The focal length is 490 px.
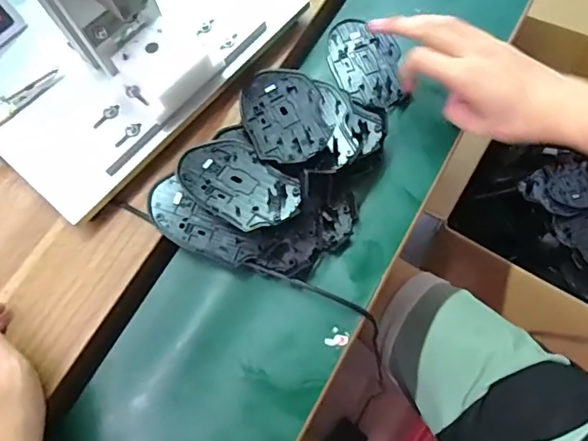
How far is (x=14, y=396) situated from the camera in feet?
1.156

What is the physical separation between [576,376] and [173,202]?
45.6 cm

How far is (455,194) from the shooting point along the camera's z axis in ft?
2.622

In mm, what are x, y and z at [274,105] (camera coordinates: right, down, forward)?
(-18, -108, 455)

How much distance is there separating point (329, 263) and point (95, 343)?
20.8 centimetres

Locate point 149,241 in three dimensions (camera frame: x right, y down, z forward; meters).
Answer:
(-0.126, 0.018, 0.434)

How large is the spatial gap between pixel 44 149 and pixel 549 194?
0.762 metres

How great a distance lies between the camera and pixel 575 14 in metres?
0.931

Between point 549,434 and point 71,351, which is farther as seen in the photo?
point 549,434

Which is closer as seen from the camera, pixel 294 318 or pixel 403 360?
pixel 294 318

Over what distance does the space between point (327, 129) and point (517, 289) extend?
48.3 cm

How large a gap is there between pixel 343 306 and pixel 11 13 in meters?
0.426

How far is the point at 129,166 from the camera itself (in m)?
0.430

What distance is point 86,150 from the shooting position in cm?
43.0

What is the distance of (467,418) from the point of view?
20.91 inches

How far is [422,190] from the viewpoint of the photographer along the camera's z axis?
0.452 meters

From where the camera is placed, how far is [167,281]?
44.0cm

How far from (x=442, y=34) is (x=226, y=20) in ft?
0.663

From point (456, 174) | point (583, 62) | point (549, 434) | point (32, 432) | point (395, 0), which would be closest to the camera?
point (32, 432)

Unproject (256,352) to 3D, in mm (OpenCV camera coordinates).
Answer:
(-31, 112, 419)

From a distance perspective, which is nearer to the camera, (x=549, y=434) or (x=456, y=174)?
(x=549, y=434)

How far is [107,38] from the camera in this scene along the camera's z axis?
418 mm

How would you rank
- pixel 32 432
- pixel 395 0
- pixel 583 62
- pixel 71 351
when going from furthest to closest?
pixel 583 62 → pixel 395 0 → pixel 71 351 → pixel 32 432
